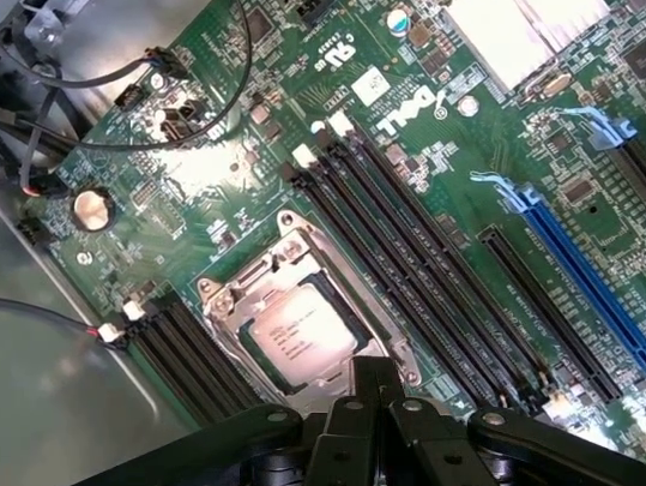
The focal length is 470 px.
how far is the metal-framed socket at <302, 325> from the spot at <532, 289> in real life 10.3cm
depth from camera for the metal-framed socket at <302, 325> 22.2cm
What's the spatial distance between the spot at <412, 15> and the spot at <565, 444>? 16.7cm
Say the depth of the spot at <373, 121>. 20.3cm
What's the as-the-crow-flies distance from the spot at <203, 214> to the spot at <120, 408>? 10.6cm
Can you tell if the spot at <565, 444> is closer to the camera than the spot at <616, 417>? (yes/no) Yes
